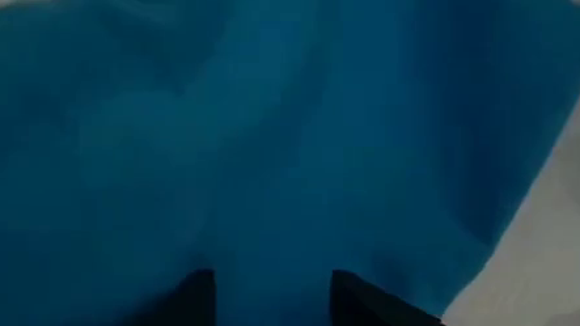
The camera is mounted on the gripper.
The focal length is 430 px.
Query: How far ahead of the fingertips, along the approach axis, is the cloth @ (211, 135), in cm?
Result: approx. 2.4 cm
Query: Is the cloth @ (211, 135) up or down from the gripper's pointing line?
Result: up
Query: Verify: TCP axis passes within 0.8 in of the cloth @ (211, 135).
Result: no
